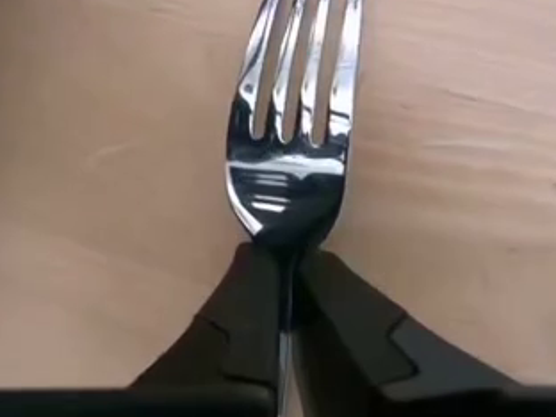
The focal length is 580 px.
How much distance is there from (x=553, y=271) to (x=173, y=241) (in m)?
0.06

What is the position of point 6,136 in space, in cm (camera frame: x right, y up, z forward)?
(-5.2, 1.4, 10.6)

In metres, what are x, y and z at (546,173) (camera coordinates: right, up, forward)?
(0.044, 0.006, 0.098)

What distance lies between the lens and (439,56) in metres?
0.10

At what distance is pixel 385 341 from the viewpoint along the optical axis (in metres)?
0.07

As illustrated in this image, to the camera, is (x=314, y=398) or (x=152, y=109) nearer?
(x=314, y=398)

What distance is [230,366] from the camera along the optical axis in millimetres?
63

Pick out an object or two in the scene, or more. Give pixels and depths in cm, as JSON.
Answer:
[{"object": "shiny fork", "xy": [302, 97], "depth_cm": 9.7}]

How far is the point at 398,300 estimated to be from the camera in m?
0.10

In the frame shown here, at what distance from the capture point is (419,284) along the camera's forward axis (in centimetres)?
10.1

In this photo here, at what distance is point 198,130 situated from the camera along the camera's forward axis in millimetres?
103

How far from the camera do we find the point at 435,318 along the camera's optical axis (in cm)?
10.1

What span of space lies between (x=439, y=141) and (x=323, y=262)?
0.03 meters

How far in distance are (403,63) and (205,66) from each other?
0.03m

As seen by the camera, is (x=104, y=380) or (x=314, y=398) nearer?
(x=314, y=398)

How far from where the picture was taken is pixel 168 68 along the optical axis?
0.337 ft
